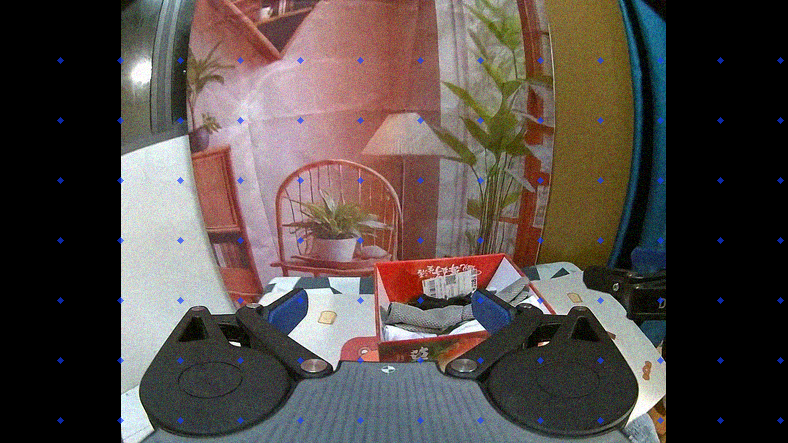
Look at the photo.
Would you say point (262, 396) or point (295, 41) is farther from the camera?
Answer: Point (295, 41) is more distant.
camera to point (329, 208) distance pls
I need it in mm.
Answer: Depth: 770 millimeters.
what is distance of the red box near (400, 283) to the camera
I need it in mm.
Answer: The depth is 559 millimeters.
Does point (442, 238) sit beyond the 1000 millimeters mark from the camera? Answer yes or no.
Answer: No.
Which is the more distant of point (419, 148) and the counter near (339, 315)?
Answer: Point (419, 148).
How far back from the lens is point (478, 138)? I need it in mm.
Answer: Maybe 680 millimeters.
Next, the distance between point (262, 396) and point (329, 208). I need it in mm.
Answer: The distance is about 750 millimeters.
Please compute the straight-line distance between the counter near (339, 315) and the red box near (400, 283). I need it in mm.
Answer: approx 166 millimeters
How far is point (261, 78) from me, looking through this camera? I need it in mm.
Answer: That's 598 millimeters.
